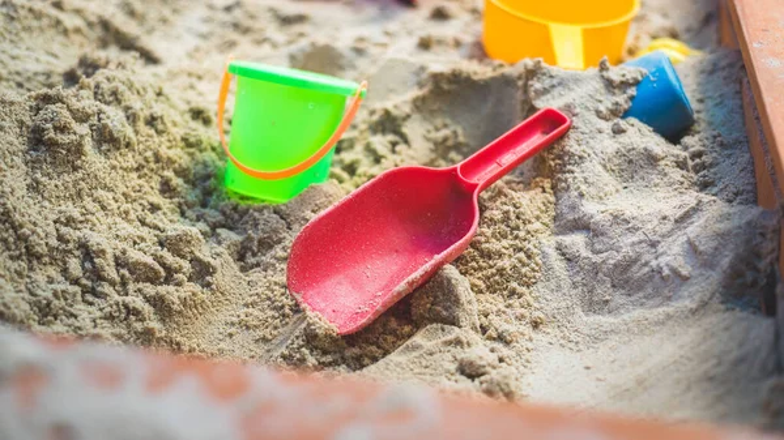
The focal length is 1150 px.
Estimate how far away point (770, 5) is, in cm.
95.5
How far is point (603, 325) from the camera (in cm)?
79.7
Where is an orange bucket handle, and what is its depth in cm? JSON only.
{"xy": [302, 163], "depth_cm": 91.7}
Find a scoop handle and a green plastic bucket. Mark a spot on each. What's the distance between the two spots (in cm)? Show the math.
Scoop handle: pixel (514, 148), depth ≈ 91.5 cm
Green plastic bucket: pixel (282, 128), depth ≈ 92.6 cm
Offset in the image plane ≈ 18.6 cm
Depth offset = 92.6 - 91.5 = 1.1 cm
Straight-line distance = √(offset in the image plane² + depth offset²) = √(18.6² + 1.1²) = 18.6 cm
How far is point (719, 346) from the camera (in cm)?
71.8
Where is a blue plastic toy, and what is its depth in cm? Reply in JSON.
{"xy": [660, 97], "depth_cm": 92.4}
